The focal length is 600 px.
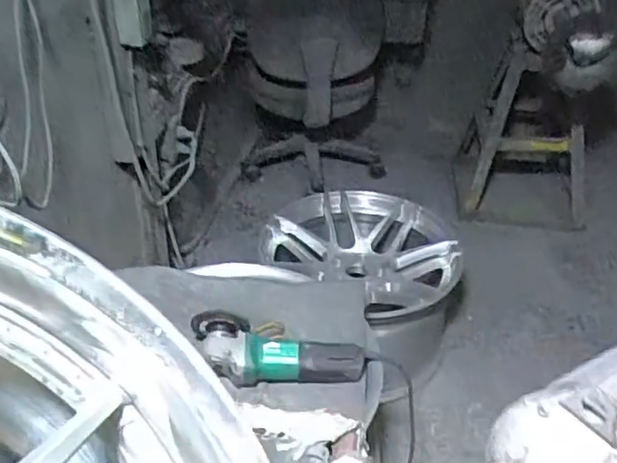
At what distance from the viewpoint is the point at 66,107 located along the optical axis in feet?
3.50

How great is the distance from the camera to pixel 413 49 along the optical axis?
6.359 ft

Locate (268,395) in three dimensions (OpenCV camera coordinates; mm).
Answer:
(-60, 249, 915)

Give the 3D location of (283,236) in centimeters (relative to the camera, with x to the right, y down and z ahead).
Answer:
(-6.1, 1.2, 147.0)

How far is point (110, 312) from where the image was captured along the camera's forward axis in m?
0.38

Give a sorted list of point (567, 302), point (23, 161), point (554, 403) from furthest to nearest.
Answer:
1. point (567, 302)
2. point (23, 161)
3. point (554, 403)

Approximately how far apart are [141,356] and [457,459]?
1.02 meters

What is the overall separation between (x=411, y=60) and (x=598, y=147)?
2.105ft

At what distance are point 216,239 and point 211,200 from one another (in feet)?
0.38

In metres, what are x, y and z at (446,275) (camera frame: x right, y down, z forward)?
(0.314, 0.101, 1.374)

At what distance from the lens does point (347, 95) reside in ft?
6.12

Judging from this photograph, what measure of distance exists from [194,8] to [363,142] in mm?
758

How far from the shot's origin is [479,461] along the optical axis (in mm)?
1247

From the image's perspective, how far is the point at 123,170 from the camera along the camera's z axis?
1237 millimetres

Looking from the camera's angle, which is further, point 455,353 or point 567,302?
point 567,302

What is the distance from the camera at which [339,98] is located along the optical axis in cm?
187.3

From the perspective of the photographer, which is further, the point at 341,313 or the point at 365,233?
the point at 365,233

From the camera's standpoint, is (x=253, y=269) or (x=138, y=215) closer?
(x=253, y=269)

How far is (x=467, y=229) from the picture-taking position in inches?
71.97

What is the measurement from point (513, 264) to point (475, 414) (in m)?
0.61

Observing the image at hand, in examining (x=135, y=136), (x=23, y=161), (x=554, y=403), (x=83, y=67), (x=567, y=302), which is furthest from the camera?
(x=567, y=302)

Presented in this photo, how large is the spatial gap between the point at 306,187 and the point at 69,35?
1.15 meters

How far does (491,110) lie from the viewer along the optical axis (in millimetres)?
1774
